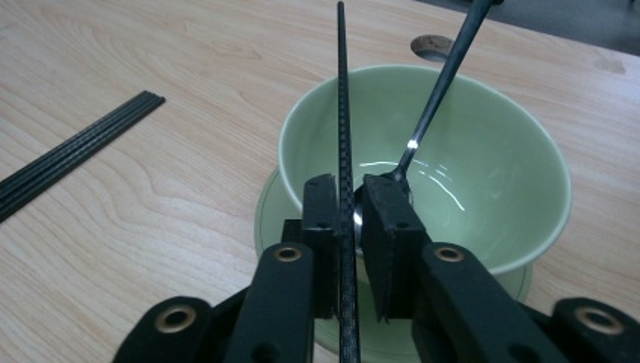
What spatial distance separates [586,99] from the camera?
26.8 centimetres

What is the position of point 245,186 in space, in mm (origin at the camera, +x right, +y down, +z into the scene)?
(-49, 4, 216)

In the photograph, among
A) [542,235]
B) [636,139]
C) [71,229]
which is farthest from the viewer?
[636,139]

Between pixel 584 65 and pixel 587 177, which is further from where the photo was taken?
pixel 584 65

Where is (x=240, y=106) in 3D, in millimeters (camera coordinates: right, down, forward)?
(-63, -60, 265)

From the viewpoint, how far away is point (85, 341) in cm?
15.9

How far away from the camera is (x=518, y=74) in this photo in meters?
0.290

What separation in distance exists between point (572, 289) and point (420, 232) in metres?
0.158

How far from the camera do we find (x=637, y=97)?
26.9 centimetres

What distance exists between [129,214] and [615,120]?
1.176 feet

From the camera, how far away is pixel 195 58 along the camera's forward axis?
1.010 feet

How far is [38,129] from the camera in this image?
0.821 feet

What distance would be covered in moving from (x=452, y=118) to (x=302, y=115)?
8.5 cm

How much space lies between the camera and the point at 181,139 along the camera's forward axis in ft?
0.795

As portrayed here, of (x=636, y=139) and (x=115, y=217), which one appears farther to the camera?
(x=636, y=139)

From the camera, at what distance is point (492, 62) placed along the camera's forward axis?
0.301m

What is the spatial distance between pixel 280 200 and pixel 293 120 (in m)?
0.064
